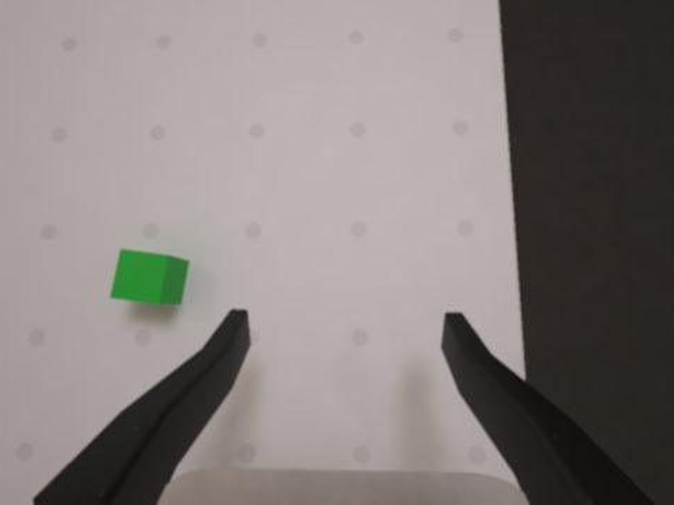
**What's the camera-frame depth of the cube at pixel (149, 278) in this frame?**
About 0.170 metres.

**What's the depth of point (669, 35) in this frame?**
About 1.174 metres.

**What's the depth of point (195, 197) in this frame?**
About 0.198 metres.

